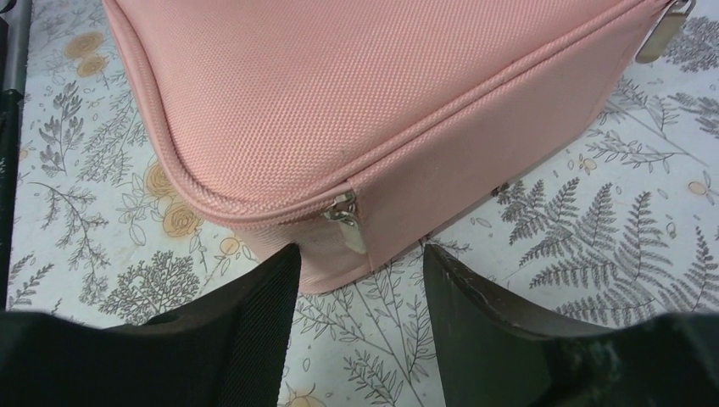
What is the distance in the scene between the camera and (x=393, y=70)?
13.0cm

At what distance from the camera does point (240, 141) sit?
124 millimetres

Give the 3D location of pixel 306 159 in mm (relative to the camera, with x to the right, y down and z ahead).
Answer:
(-19, -16, 121)

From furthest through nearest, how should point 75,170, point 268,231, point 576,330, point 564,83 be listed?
point 75,170
point 564,83
point 268,231
point 576,330

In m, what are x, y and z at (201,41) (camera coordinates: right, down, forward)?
(-0.066, -0.068, 0.149)

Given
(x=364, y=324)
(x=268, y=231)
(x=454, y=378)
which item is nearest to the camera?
(x=454, y=378)

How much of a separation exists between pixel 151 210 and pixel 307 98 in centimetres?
17.3

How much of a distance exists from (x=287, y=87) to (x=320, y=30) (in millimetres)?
31

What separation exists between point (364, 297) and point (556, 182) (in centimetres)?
13.3

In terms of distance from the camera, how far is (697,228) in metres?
0.195

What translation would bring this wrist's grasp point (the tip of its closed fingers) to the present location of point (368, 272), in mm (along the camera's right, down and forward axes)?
(4, 18, 55)

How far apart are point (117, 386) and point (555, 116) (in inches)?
7.84

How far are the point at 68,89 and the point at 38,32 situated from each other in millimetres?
119

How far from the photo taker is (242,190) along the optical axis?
120 millimetres

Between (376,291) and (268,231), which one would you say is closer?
(268,231)

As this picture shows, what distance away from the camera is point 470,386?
8.6cm

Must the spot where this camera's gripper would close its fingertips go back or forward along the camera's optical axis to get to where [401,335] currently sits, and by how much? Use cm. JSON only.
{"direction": "forward", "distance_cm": 3.7}

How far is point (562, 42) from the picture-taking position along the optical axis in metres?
0.143

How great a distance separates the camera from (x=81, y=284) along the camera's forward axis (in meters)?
0.223

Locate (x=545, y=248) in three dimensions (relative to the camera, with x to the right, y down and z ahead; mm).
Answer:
(100, 22, 199)

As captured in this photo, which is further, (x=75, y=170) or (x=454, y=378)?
(x=75, y=170)

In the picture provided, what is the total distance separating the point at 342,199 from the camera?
123mm

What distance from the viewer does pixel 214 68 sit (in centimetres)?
14.0

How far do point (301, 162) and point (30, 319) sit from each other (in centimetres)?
9.0

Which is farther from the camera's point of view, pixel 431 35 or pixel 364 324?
pixel 364 324

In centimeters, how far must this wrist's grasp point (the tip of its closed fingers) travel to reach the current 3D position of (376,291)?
5.7

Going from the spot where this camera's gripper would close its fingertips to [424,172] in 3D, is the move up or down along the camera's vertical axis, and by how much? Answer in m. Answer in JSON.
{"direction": "up", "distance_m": 0.032}
